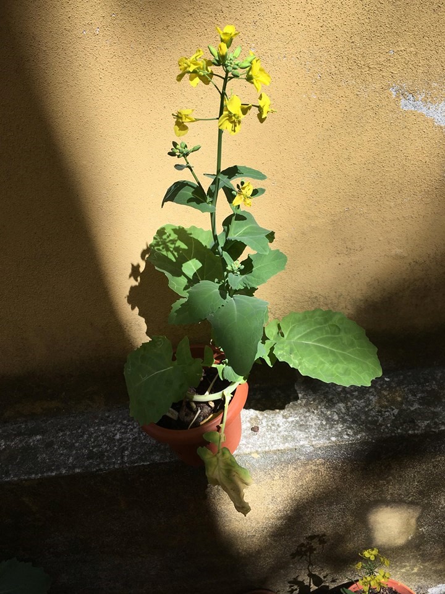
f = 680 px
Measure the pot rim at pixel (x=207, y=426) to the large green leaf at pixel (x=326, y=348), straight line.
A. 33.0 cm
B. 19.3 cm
B

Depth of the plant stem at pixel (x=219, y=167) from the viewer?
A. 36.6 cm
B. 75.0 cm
B

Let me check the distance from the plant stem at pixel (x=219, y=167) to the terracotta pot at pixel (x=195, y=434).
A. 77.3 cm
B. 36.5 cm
B

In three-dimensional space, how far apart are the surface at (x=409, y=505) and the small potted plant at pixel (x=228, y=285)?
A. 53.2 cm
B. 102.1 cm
A

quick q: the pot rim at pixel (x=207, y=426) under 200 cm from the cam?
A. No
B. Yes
B

